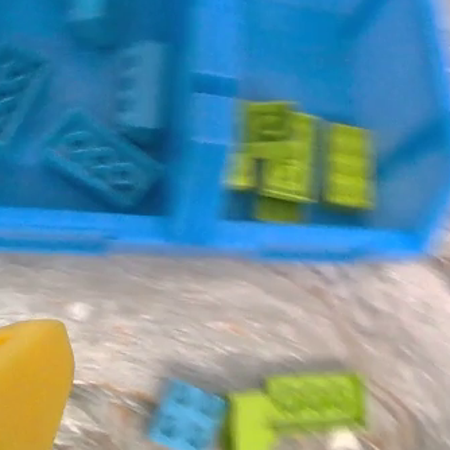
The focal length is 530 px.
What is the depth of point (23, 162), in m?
0.320
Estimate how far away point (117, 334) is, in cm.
30.4
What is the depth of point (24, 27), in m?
0.355
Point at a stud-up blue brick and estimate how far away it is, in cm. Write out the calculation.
Location: (186, 423)
Endpoints: (159, 408), (219, 432)
Apparent span = √((219 - 159)² + (432 - 408)²) = 65 px
Physical span ≈ 3.5 cm
Depth = focal length × physical span / apparent span = 530 × 3.5 / 65 = 28.5 cm
